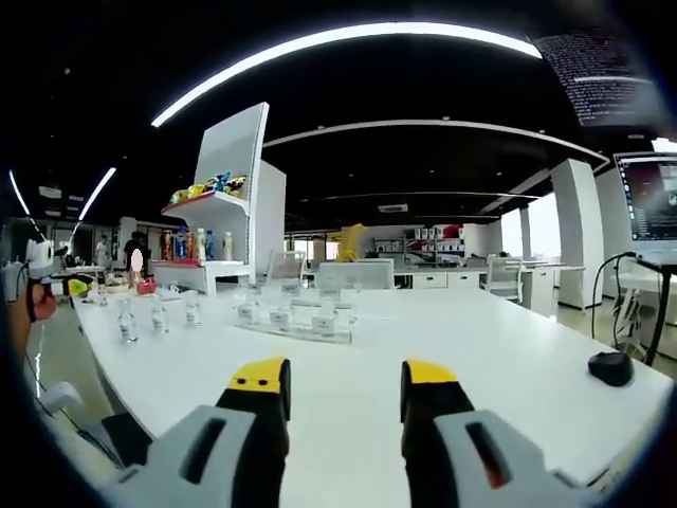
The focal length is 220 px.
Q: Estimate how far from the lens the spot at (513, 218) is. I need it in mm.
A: around 4919 millimetres
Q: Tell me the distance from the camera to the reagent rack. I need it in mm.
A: around 490 millimetres
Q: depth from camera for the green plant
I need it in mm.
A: I don't see any green plant in this image.
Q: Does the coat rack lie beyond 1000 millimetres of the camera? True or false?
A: I don't see a coat rack.
